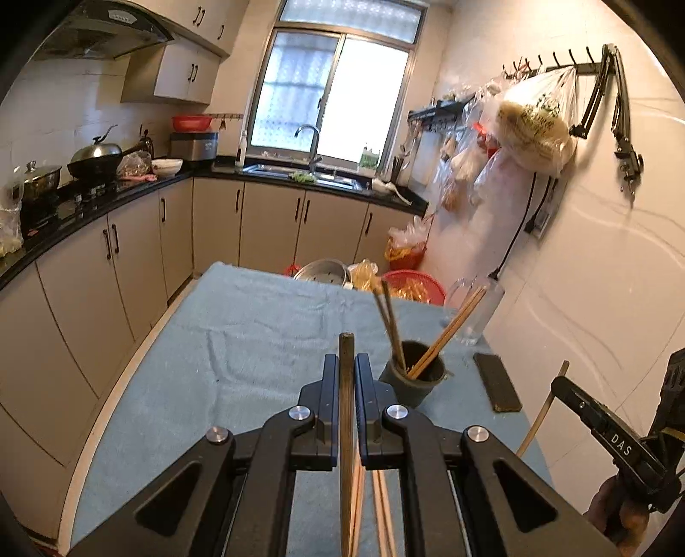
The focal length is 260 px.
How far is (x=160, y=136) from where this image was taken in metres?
1.276

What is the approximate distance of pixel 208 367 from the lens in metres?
0.349

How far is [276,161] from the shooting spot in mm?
1740

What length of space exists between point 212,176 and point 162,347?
51.94 inches

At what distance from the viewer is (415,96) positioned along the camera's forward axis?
1.526 metres

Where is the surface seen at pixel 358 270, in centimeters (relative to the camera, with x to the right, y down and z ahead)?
(6.0, -8.8, 96.3)

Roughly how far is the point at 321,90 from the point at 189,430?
219.2 centimetres

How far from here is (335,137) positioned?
1.777 m

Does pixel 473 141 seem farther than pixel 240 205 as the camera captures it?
No

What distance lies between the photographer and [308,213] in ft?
4.765

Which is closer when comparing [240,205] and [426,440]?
[426,440]

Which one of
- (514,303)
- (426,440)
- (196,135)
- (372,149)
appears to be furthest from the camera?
(372,149)

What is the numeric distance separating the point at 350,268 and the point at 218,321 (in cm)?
64.0

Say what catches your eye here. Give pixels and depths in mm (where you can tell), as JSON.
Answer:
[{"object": "wooden chopstick", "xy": [346, 411]}, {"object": "dark cylindrical holder", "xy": [412, 383], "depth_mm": 306}]

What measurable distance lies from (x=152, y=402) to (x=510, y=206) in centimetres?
94.0

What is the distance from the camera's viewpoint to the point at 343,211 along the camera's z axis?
57.08 inches

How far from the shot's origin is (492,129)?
513 millimetres

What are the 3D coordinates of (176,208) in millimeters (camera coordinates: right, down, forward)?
(-932, -486, 1206)
